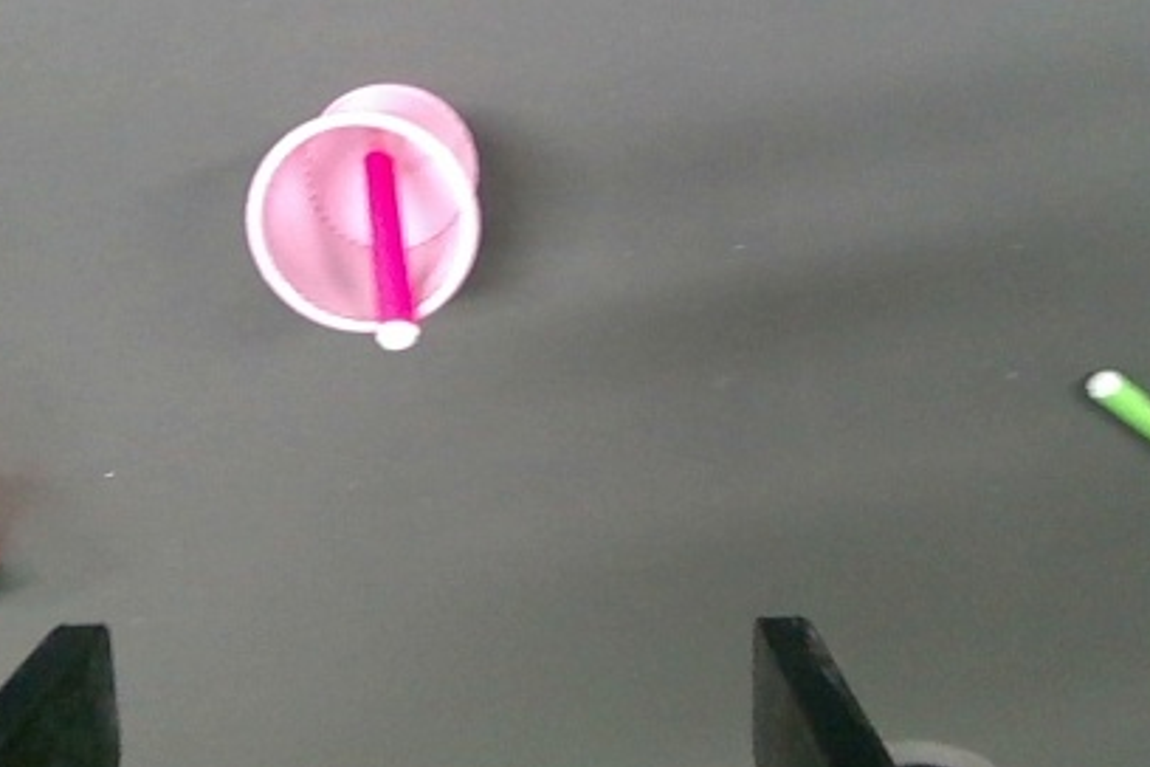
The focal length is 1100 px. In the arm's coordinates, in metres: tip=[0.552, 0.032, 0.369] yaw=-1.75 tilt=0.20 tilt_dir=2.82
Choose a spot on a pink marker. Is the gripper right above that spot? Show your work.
Pink marker: at (396, 311)
Spot straight below the gripper: (507, 188)
Error right in the picture: about -0.042 m
Error up in the picture: about -0.027 m
Picture right, in the arm's axes = (cos(yaw), sin(yaw)) = (cos(-1.75), sin(-1.75)) = (-0.178, -0.984)
Picture up, in the arm's axes = (-sin(yaw), cos(yaw)) = (0.984, -0.178)
Move = error right * picture right + error up * picture up = -0.042 * (-0.178, -0.984) + (-0.027) * (0.984, -0.178) = (-0.019, 0.046) m
Goal = tip + move = (0.552, 0.032) + (-0.019, 0.046) = (0.533, 0.078) m
Length of the move = sqrt((-0.019)^2 + 0.046^2) = 0.050 m
Lined up (within 0.02 m)? 0.050 >= 0.02, so no
